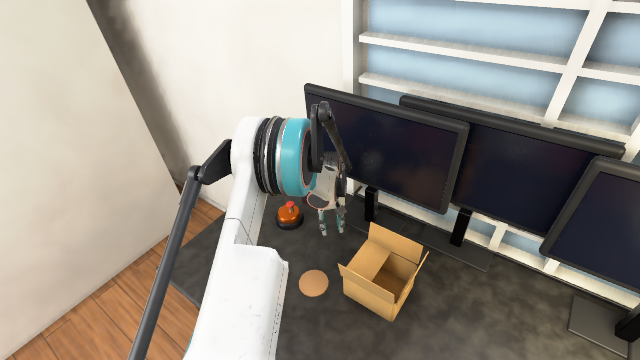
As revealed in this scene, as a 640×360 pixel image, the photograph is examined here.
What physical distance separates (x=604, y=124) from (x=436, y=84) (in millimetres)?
366

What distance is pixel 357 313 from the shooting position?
0.899m

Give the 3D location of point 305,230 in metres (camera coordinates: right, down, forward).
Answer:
(-0.051, 0.178, 1.140)

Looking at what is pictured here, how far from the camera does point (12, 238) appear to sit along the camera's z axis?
1457 millimetres

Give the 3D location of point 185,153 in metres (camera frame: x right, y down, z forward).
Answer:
(-0.894, -0.176, 2.147)

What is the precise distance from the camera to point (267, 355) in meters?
0.334

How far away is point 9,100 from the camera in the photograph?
1290mm

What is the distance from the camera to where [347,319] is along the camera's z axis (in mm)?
888

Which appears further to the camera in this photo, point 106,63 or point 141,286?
point 141,286

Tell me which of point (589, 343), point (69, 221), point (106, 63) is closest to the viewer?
point (589, 343)

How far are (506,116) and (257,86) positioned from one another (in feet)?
2.967

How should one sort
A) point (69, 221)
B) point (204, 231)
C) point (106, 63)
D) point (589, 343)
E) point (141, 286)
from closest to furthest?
point (589, 343) < point (204, 231) < point (106, 63) < point (69, 221) < point (141, 286)

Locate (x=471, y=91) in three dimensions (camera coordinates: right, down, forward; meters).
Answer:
(0.382, -0.223, 0.815)

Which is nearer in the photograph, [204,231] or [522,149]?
[522,149]

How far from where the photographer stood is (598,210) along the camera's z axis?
653mm

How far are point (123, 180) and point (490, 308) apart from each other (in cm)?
182.3

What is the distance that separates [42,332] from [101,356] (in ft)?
1.348

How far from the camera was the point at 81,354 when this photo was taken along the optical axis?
1601mm

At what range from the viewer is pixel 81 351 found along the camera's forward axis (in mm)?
1613

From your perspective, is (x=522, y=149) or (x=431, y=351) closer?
(x=522, y=149)

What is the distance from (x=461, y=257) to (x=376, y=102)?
0.552 metres

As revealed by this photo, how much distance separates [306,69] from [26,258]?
5.238 ft

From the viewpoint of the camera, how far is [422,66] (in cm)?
85.4
